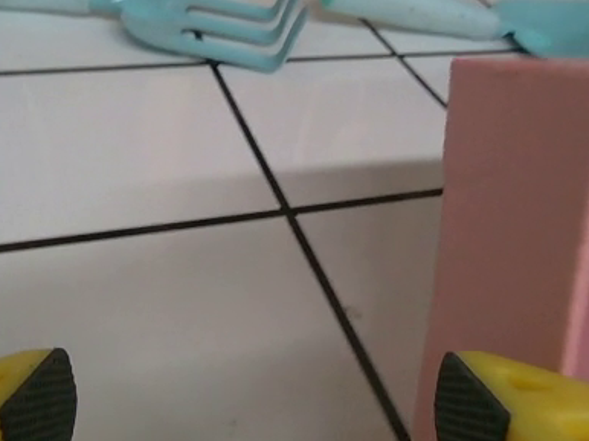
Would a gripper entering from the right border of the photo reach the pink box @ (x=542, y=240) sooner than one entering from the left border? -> yes
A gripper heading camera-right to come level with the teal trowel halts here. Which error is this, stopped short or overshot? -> stopped short
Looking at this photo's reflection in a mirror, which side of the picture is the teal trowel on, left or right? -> left
